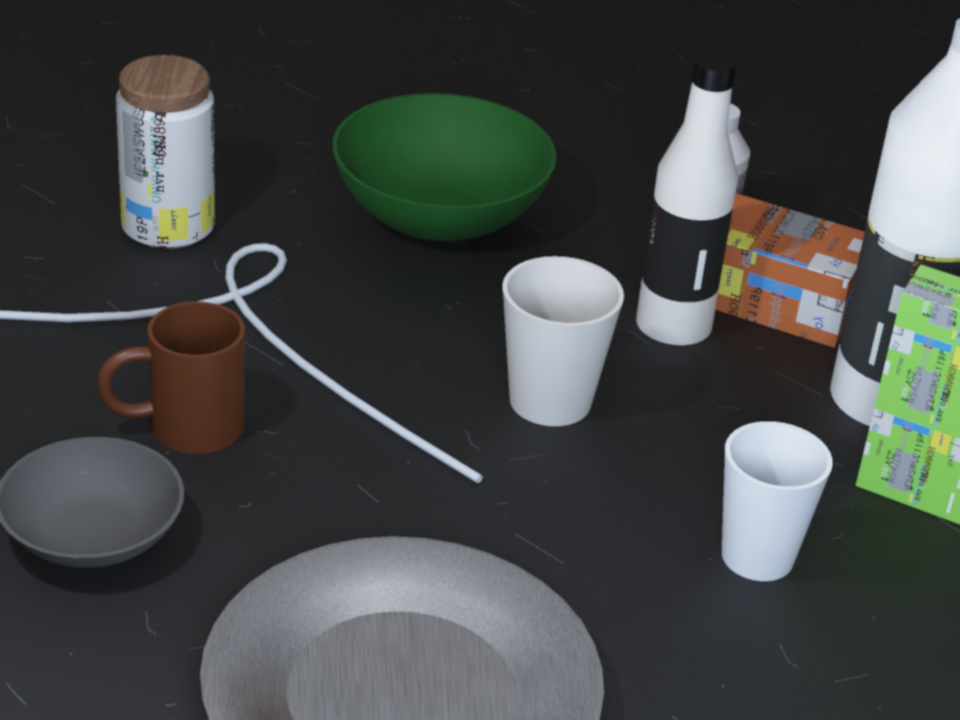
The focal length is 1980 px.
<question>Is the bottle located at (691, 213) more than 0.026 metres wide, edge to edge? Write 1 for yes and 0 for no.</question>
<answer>1</answer>
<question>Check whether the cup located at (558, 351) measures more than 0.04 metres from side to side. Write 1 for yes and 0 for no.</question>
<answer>1</answer>
